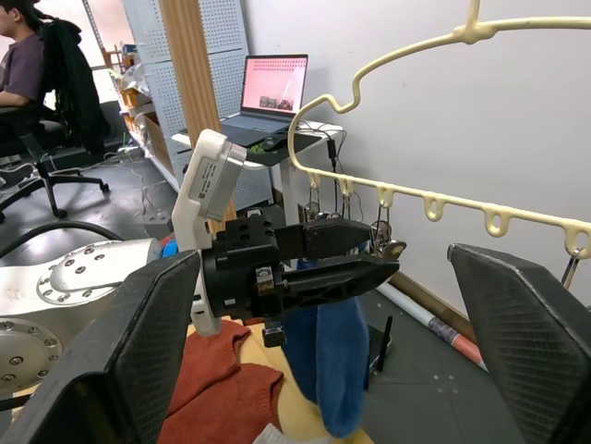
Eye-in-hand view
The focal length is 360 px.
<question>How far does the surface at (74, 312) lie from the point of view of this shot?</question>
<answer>~7.3 inches.</answer>
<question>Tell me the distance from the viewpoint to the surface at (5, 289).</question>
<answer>~7.6 inches.</answer>
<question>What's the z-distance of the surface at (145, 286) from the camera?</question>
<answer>~3.0 inches.</answer>
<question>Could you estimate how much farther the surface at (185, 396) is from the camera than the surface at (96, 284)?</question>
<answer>~7.3 inches.</answer>
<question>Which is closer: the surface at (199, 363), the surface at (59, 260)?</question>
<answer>The surface at (59, 260).</answer>
